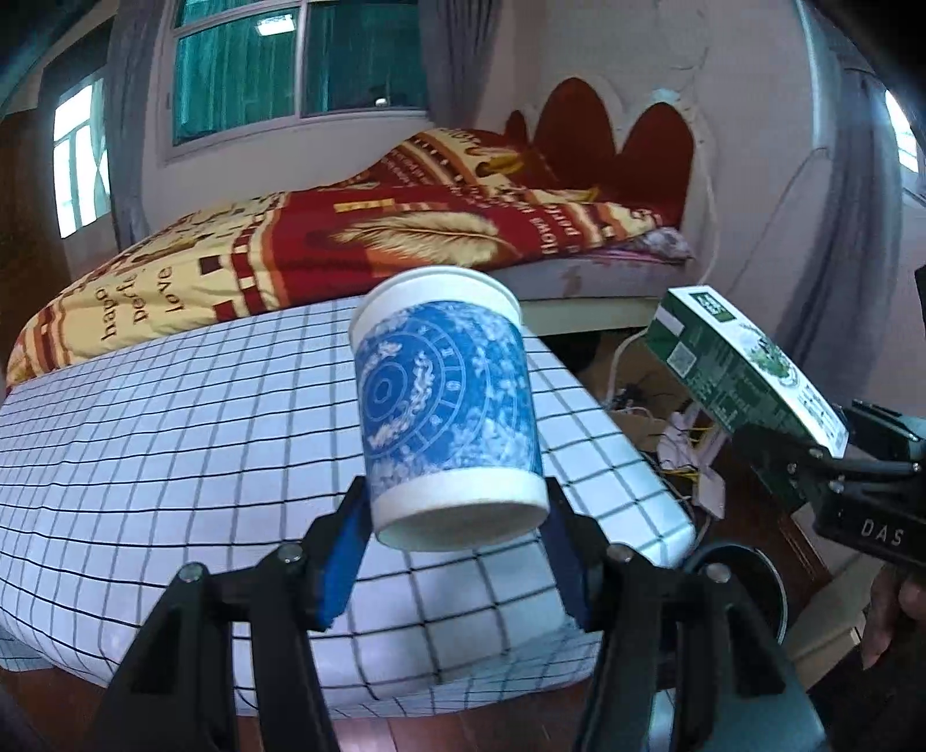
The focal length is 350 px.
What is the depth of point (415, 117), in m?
1.572
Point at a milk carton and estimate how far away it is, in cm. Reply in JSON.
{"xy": [747, 371], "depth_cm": 12.0}
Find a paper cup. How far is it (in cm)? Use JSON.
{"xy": [446, 400], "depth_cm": 9.2}
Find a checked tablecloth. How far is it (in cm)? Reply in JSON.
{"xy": [174, 452], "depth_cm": 28.5}
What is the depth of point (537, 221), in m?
0.671
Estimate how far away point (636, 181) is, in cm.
89.6
